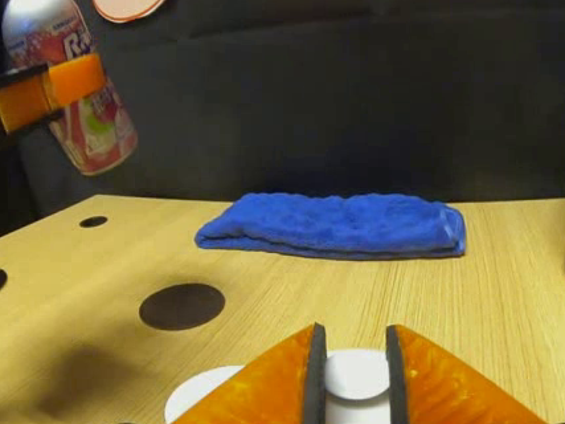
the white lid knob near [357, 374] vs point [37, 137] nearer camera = The white lid knob near [357, 374]
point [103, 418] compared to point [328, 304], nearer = Point [103, 418]
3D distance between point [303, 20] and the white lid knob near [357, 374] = 55.1 centimeters
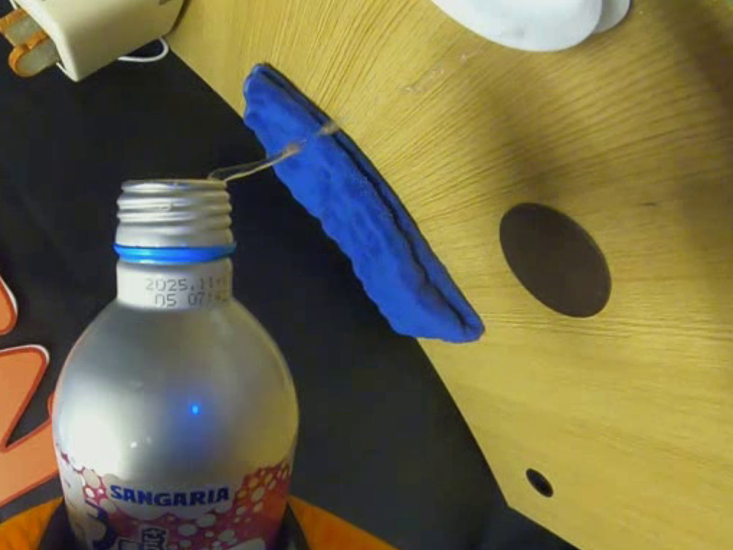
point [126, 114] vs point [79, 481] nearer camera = Point [79, 481]
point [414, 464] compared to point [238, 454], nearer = Point [238, 454]
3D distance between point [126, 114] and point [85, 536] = 25.6 centimeters
